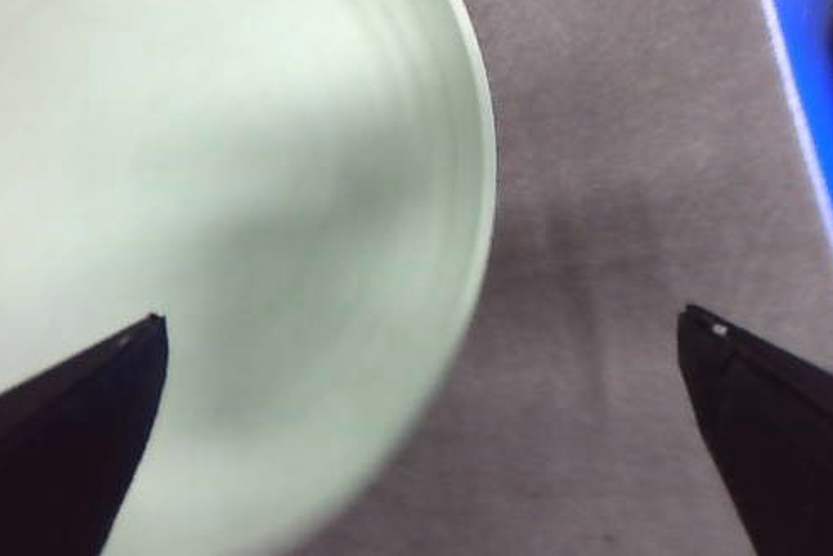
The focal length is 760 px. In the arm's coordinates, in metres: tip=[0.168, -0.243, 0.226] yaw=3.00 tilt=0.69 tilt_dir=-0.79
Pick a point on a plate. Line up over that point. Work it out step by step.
Plate: at (185, 94)
Going straight down, the gripper lands at: (423, 335)
Error right in the image ≈ -0.104 m
Error up in the image ≈ 0.055 m
Image right, in the arm's axes = (cos(yaw), sin(yaw)) = (cos(3.00), sin(3.00)) = (-0.990, 0.141)
Image up, in the arm's axes = (-sin(yaw), cos(yaw)) = (-0.141, -0.990)
Move = error right · image right + error up · image up = -0.104 · (-0.990, 0.141) + 0.055 · (-0.141, -0.990) = (0.095, -0.069) m
Target = tip + move = (0.168, -0.243) + (0.095, -0.069) = (0.263, -0.312) m
Length of the move = √(0.095² + (-0.069)²) = 0.117 m
Lined up to begin with (within 0.02 m)? 0.117 ≥ 0.02, so no
